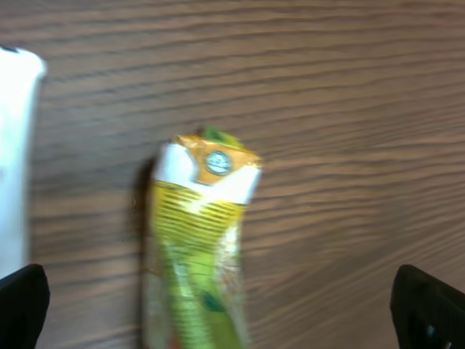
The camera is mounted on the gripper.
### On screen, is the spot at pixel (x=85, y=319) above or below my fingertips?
below

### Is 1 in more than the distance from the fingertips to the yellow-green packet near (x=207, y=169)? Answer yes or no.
no

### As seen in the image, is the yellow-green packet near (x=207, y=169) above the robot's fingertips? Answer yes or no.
yes

